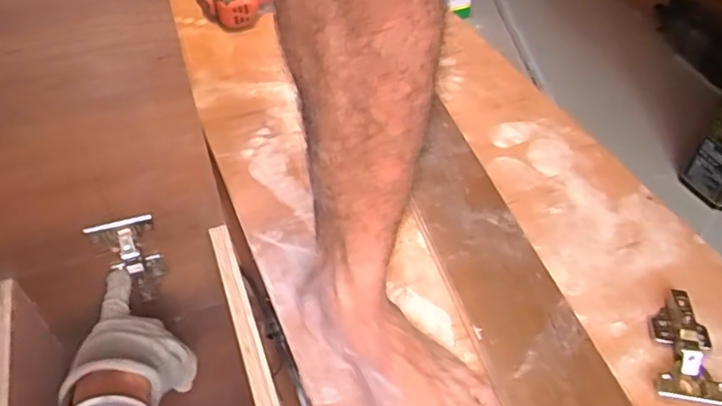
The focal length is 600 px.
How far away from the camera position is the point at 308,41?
343 mm

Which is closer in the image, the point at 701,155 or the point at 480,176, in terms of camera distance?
the point at 480,176

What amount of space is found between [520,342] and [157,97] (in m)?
0.378

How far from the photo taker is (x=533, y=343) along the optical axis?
0.536 metres

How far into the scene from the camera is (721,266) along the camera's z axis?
62.3 centimetres

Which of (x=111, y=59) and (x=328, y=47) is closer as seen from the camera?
(x=328, y=47)

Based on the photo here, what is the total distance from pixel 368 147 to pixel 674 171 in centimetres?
71.1

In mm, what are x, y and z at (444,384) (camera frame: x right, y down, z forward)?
(70, 153, 496)

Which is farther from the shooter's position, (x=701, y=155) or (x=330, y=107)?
(x=701, y=155)

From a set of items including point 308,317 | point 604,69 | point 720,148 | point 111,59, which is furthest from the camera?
point 604,69

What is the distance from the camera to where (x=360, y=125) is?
1.218 ft

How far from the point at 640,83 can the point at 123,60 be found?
3.145 ft

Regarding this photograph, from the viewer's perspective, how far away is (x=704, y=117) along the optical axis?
3.026ft

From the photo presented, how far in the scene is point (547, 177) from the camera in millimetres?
737

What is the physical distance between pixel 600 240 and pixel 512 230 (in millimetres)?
102

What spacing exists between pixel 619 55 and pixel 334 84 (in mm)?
1059

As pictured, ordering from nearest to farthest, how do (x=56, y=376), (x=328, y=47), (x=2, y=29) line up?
(x=328, y=47)
(x=2, y=29)
(x=56, y=376)

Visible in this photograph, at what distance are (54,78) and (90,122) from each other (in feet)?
0.171

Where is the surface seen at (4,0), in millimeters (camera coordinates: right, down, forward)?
(-226, -128, 403)

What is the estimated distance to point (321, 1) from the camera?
323mm

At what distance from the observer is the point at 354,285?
18.72 inches

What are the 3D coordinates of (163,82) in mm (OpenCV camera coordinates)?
(-156, -95, 494)

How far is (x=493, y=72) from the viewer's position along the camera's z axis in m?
0.912
